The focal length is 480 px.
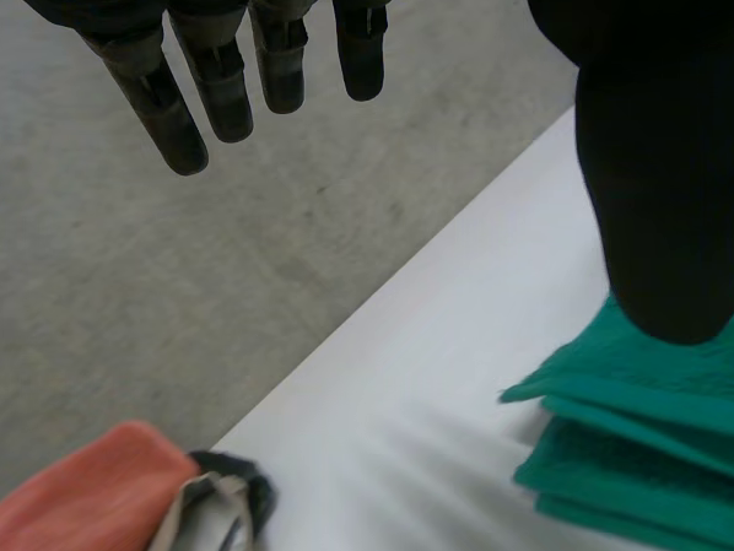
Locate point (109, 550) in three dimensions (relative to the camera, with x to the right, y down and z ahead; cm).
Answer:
(-16.8, 18.0, 31.3)

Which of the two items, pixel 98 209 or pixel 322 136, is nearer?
pixel 98 209

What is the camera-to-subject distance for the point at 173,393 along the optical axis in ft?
2.025

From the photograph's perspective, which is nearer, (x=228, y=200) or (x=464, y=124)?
(x=228, y=200)

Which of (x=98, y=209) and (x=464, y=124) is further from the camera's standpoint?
(x=464, y=124)

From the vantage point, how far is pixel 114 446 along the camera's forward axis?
16.19 inches

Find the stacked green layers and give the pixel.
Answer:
(646, 448)

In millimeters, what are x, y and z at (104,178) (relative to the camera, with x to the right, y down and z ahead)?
(-318, -118, 590)

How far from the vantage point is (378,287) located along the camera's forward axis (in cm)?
73.3

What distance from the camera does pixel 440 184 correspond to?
2.556ft

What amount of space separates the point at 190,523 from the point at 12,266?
0.386 meters

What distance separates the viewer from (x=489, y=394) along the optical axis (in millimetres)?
333

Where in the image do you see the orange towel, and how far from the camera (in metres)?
(81, 497), 0.370 metres

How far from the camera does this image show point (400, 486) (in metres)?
0.315

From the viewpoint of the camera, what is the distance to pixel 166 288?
0.616 metres

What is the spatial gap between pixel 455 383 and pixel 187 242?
414 mm

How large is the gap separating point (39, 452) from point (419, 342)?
461 millimetres

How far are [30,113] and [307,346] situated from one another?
0.438 m

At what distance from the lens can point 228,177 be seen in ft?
2.128
